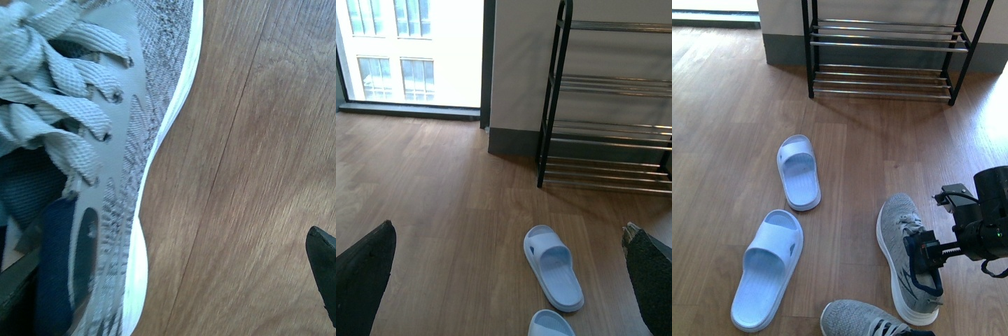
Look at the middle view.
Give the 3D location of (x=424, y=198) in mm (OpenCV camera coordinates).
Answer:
(-265, 101, 912)

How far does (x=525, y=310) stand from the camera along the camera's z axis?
0.618m

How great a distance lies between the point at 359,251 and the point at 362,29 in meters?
1.870

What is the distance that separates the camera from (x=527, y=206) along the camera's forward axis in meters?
0.907

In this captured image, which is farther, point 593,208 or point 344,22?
point 344,22

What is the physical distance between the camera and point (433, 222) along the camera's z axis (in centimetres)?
82.0

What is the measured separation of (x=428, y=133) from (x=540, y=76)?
2.106 ft

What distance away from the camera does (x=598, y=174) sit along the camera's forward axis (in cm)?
108.3

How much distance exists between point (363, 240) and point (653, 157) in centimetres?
127.5

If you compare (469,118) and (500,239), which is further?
(469,118)

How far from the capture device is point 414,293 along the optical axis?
0.627 metres

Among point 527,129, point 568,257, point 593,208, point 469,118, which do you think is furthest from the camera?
point 469,118

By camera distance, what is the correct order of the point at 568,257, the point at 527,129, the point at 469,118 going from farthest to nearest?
the point at 469,118 → the point at 527,129 → the point at 568,257

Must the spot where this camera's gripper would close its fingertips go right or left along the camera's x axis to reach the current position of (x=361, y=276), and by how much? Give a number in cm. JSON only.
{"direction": "left", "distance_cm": 4.0}

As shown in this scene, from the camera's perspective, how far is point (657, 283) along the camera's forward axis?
8.3 cm

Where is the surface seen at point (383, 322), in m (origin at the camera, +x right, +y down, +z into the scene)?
(-0.256, 0.328, 0.567)

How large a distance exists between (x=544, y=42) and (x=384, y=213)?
785 mm

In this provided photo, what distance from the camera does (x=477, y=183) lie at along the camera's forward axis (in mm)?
1001

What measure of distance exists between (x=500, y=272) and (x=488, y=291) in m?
0.061

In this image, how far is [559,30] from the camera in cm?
95.5

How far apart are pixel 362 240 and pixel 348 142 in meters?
1.399

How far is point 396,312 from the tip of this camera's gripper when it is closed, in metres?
0.611

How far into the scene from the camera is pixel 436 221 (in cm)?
82.4

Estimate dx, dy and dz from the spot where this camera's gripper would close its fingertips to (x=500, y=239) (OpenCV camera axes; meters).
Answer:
(-0.010, 0.178, 0.679)

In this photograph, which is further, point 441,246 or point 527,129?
point 527,129

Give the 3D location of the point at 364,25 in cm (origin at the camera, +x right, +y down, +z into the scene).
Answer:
(-80.5, -82.3, 154.9)

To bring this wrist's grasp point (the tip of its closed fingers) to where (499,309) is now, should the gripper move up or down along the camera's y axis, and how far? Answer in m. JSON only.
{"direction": "down", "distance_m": 0.289}
